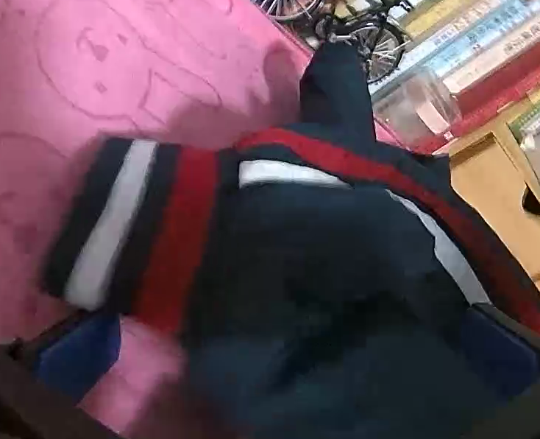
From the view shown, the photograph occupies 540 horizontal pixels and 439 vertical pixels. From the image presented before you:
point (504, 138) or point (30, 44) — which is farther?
point (504, 138)

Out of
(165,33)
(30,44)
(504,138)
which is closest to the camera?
(30,44)

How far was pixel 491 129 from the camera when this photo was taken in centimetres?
46.4

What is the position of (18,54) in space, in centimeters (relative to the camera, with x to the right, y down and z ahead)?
(-8.9, -5.6, 17.3)

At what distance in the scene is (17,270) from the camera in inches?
5.46

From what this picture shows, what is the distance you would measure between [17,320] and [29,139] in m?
0.061

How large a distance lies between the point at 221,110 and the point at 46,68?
101mm

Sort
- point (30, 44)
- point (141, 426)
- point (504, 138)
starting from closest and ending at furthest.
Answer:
point (141, 426)
point (30, 44)
point (504, 138)

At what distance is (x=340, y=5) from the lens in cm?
39.9

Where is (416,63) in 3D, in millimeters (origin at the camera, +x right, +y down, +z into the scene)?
(127, -134, 452)

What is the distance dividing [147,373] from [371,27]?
34.7cm

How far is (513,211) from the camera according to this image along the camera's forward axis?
0.523 meters

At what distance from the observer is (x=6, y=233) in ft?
0.464

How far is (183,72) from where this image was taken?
0.829ft

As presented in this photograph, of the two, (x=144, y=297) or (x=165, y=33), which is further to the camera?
(x=165, y=33)

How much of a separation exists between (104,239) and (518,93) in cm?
40.3

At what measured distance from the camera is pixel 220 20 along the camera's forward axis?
313 millimetres

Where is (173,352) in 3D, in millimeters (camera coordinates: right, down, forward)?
(-30, 42, 168)

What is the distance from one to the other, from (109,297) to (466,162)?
0.407 metres

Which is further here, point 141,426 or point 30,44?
point 30,44

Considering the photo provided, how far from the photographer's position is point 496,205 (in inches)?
20.29

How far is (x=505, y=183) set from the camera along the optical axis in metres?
0.498

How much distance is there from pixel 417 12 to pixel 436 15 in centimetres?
1.8
